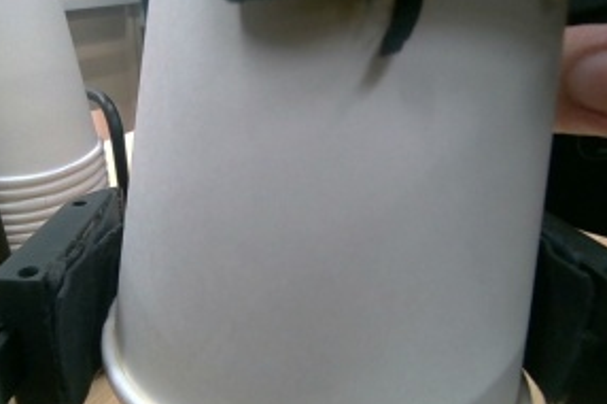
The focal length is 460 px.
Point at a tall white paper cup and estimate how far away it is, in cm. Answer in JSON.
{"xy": [317, 332], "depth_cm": 5.8}
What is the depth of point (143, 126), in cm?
6.5
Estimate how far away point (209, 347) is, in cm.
6.3
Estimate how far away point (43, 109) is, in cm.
19.2
